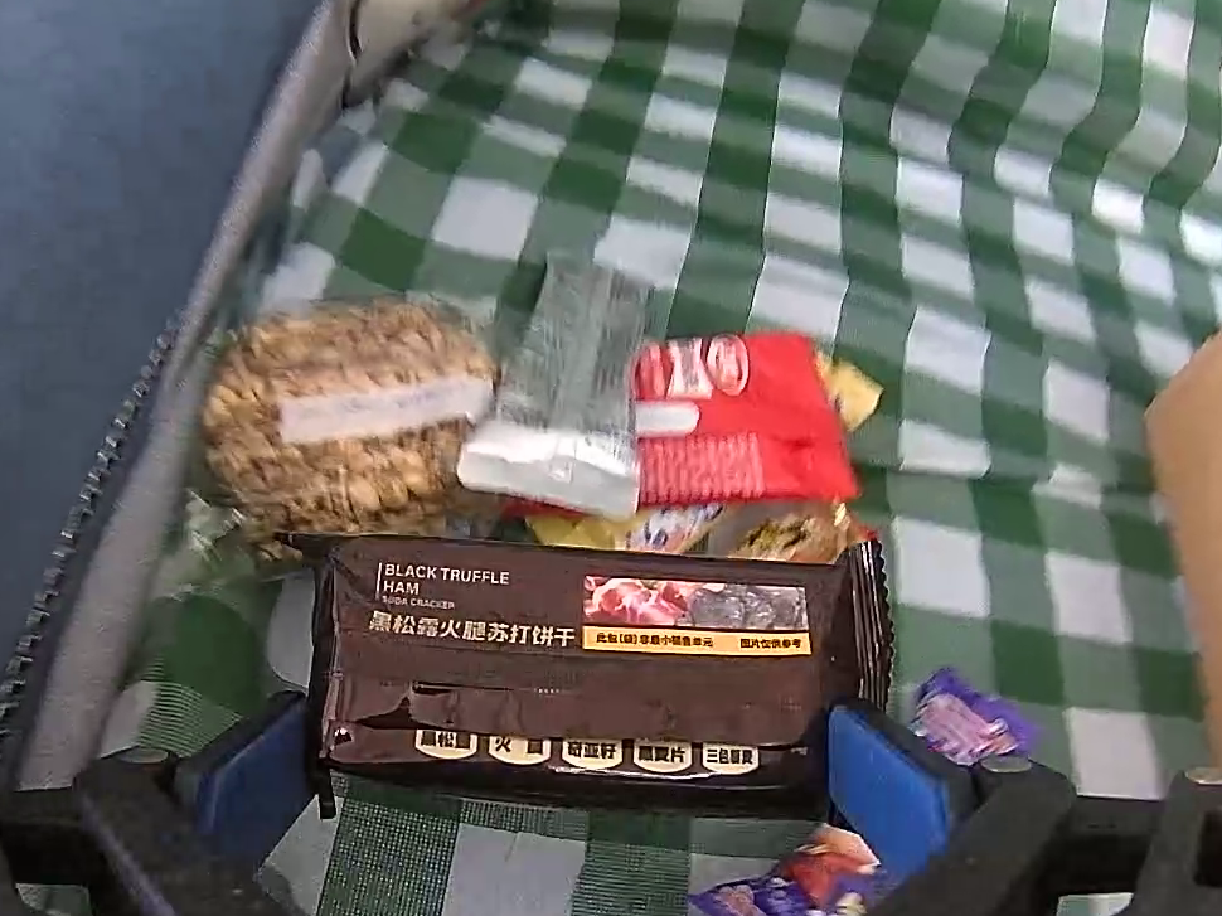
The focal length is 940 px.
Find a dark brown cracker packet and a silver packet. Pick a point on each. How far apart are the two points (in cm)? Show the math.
Dark brown cracker packet: at (573, 675), depth: about 13.7 cm
Silver packet: at (552, 442), depth: about 21.0 cm
Gap across the image: about 3.8 cm
Depth gap = 21.0 - 13.7 = 7.3 cm
Distance = sqrt(gap across the image^2 + depth gap^2) = sqrt(3.8^2 + 7.3^2) = 8.2 cm
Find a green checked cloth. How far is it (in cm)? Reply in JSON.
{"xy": [979, 10], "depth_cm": 37.2}
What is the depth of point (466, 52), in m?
0.404
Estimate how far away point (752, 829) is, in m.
0.222
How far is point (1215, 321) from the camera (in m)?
0.390
